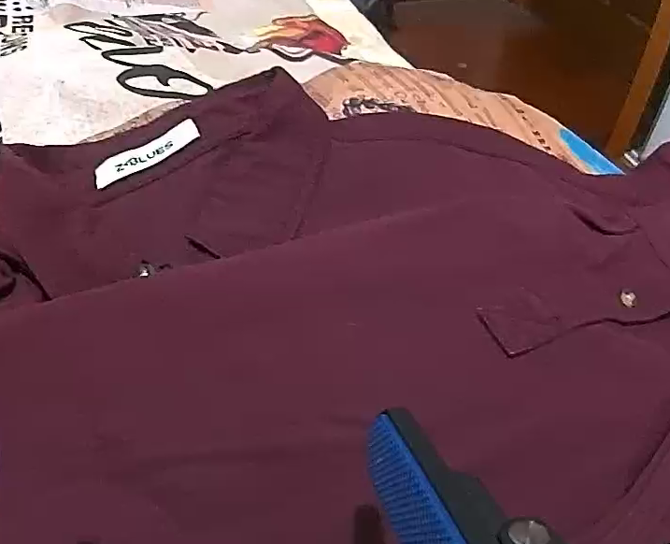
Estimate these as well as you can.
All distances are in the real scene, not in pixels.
Distance (pixel (x=144, y=388), pixel (x=423, y=263)) - 11.9 cm.
pixel (x=404, y=450) z-depth - 10.2 cm.
Distance (pixel (x=186, y=67), pixel (x=626, y=159)) - 122.3 cm.
more distant: pixel (x=180, y=174) or pixel (x=144, y=388) - Pixel (x=180, y=174).
